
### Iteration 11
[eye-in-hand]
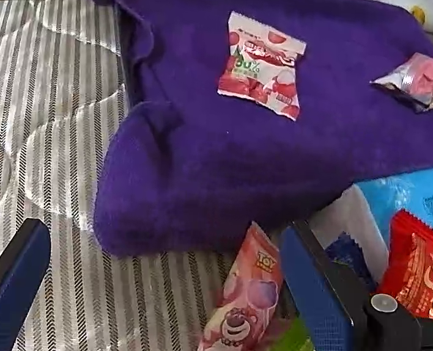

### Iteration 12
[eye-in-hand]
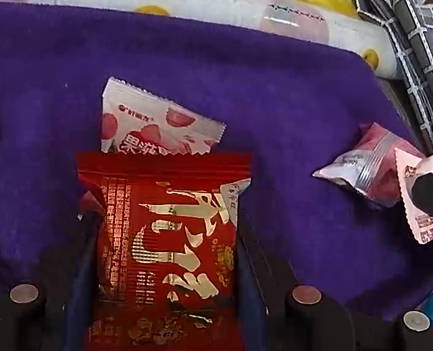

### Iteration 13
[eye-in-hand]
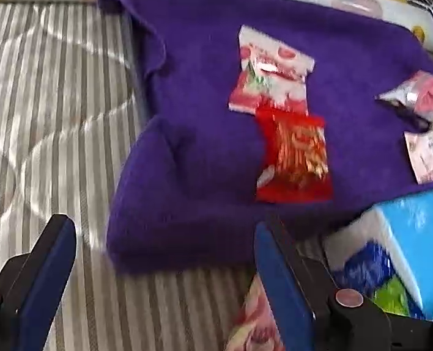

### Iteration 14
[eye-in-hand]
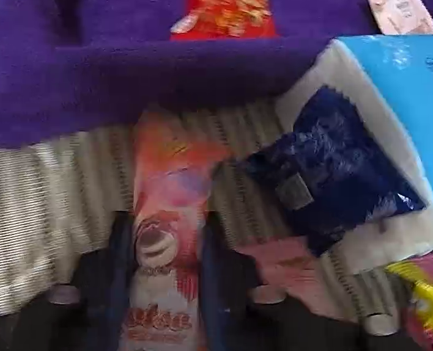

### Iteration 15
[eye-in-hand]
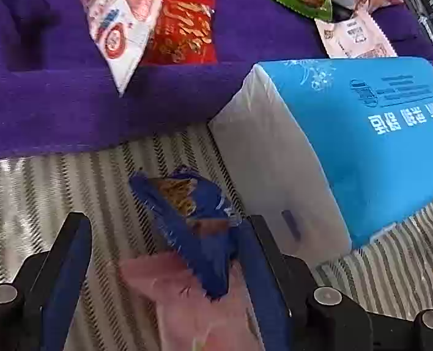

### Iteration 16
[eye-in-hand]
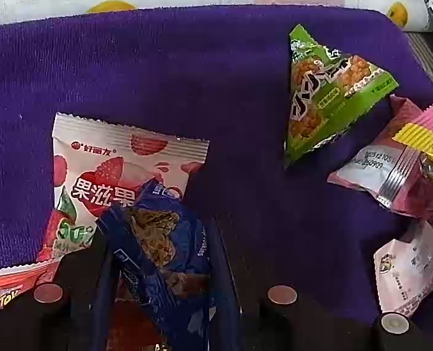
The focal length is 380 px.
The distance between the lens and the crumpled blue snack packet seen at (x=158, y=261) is 11 cm.
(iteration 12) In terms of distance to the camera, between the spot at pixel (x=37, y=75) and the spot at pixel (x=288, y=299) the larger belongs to the spot at pixel (x=37, y=75).
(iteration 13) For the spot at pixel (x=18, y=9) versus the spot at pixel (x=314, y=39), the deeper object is the spot at pixel (x=314, y=39).
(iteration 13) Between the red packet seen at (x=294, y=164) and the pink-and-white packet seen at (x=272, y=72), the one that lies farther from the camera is the pink-and-white packet.
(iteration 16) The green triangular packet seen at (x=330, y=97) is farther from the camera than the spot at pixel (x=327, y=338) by 11 cm.
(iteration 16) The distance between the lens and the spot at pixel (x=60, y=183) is 14 cm.
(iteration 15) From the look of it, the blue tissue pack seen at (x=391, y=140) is 16 cm from the camera.
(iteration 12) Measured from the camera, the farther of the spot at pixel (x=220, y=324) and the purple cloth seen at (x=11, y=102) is the purple cloth seen at (x=11, y=102).
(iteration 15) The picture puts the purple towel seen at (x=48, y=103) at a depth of 14 cm.
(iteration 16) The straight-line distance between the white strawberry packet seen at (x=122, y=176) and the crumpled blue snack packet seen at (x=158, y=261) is 5 cm.
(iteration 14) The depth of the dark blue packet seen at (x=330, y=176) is 13 cm.
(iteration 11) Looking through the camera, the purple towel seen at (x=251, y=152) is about 25 cm away.
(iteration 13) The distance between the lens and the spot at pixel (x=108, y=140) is 22 cm.
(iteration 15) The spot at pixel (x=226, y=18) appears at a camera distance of 24 cm.
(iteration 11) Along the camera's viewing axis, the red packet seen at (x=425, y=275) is 14 cm out.
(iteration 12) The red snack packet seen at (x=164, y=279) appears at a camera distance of 10 cm.
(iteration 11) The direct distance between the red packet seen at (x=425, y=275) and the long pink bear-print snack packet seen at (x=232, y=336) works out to 9 cm.
